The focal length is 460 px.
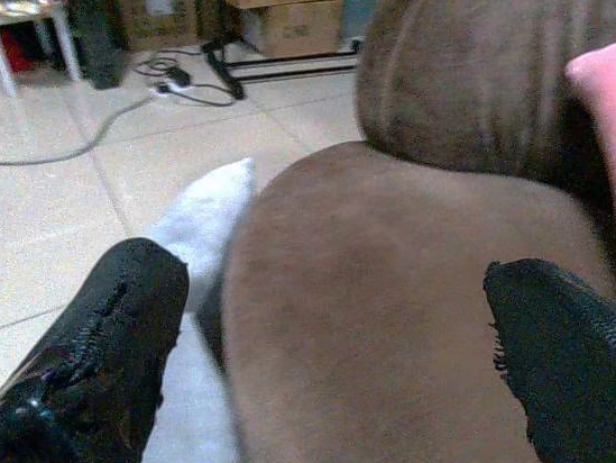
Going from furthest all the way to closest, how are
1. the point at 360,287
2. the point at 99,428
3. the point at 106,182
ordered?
1. the point at 106,182
2. the point at 360,287
3. the point at 99,428

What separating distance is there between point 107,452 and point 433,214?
17.50 inches

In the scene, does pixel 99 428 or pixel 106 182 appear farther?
pixel 106 182

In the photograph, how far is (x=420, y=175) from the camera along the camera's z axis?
0.55m

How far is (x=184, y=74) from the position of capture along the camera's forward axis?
58.63 inches

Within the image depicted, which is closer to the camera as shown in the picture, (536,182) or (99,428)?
(99,428)

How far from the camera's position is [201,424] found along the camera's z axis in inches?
13.58

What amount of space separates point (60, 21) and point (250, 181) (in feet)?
3.98

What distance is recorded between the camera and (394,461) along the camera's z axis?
0.29 m

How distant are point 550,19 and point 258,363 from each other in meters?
0.48

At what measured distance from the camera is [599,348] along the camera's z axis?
0.221 feet

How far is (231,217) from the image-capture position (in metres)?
0.54

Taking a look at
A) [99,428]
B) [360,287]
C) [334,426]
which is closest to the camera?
[99,428]

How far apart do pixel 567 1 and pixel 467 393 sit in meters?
0.45

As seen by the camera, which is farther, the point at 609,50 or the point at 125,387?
the point at 609,50

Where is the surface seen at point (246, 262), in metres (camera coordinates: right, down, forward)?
(-0.059, 0.031, 0.444)

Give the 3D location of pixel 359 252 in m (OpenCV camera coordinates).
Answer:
(0.048, 0.020, 0.419)

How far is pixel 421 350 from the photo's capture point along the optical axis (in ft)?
1.11

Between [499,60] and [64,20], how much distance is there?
4.628 feet

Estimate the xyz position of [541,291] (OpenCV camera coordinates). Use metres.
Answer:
(0.042, 0.011, 0.083)

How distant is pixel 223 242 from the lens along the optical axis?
50.8cm

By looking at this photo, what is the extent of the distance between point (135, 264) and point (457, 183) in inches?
20.34

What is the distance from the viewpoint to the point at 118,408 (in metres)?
0.07
